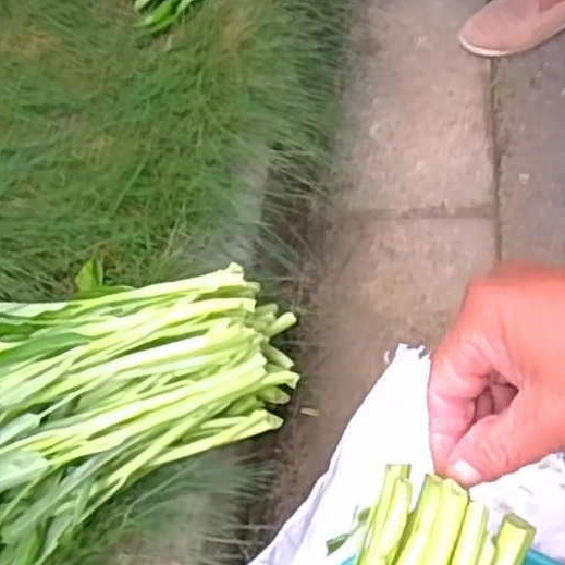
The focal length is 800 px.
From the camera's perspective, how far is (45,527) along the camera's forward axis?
677 mm

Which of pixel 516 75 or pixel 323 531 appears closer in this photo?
pixel 323 531

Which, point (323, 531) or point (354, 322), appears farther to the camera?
point (354, 322)

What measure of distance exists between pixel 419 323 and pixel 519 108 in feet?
1.194

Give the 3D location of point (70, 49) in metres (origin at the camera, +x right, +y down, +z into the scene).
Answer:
(-0.308, -0.340, 1.167)

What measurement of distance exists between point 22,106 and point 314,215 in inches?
17.32

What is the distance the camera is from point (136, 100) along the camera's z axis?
3.319 feet

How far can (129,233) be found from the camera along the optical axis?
2.848 feet

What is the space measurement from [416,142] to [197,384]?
0.536 m

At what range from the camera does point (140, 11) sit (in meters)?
1.180

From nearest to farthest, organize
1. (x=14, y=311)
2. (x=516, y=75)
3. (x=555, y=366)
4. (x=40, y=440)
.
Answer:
(x=555, y=366) < (x=40, y=440) < (x=14, y=311) < (x=516, y=75)

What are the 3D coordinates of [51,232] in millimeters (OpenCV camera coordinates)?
(-260, -59, 931)

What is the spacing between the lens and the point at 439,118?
3.485 ft

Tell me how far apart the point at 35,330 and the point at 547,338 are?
529 mm

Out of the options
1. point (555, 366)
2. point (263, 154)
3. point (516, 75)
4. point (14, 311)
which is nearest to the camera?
point (555, 366)

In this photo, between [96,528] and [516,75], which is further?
[516,75]

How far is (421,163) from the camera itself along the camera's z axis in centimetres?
103.9

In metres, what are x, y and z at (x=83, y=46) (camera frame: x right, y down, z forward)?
(-0.290, -0.346, 1.168)

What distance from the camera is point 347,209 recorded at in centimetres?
100.7

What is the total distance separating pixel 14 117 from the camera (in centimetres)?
110.3

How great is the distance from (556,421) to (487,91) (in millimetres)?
871

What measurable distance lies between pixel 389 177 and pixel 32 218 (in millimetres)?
439

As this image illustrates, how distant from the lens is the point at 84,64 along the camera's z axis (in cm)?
114.3
